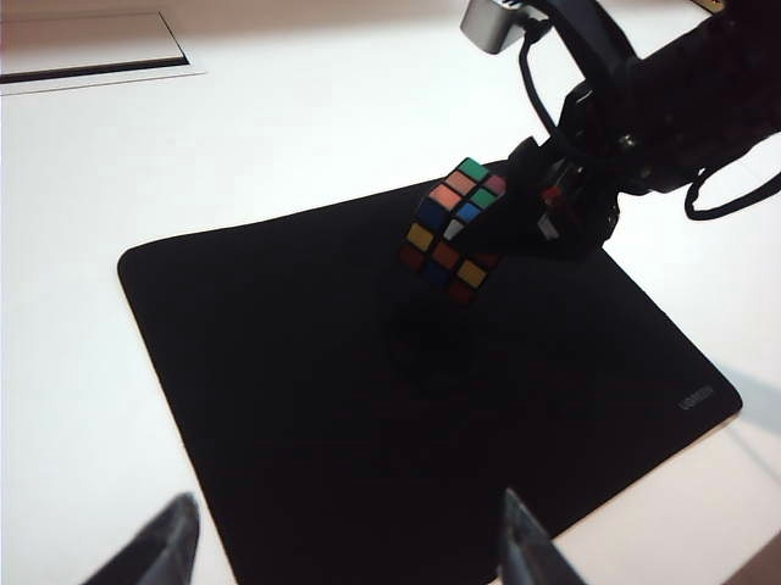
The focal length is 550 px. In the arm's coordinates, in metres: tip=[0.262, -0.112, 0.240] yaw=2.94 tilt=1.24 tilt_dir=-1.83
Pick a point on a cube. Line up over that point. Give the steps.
Cube: at (454, 229)
Spot straight below the gripper: below the image
Gap right in the image ≈ 0.059 m
Gap up in the image ≈ 0.218 m
Image right, in the arm's axes = (cos(yaw), sin(yaw)) = (cos(2.94), sin(2.94)) = (-0.980, 0.200)
Image up, in the arm's axes = (-sin(yaw), cos(yaw)) = (-0.200, -0.980)
Move = gap right × image right + gap up × image up = 0.059 × (-0.980, 0.200) + 0.218 × (-0.200, -0.980) = (-0.101, -0.202) m
Goal = tip + move = (0.262, -0.112) + (-0.101, -0.202) = (0.161, -0.314) m
Length of the move = √((-0.101)² + (-0.202)²) = 0.226 m
Lined up already (within 0.02 m)? 0.226 ≥ 0.02, so no
